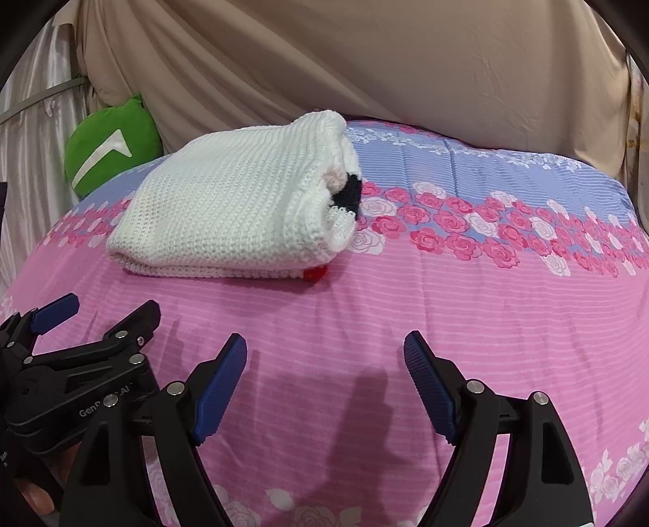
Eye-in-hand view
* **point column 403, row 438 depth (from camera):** 10.2 cm
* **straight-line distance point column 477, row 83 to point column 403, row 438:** 51.5 cm
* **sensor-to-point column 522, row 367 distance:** 11.3 cm
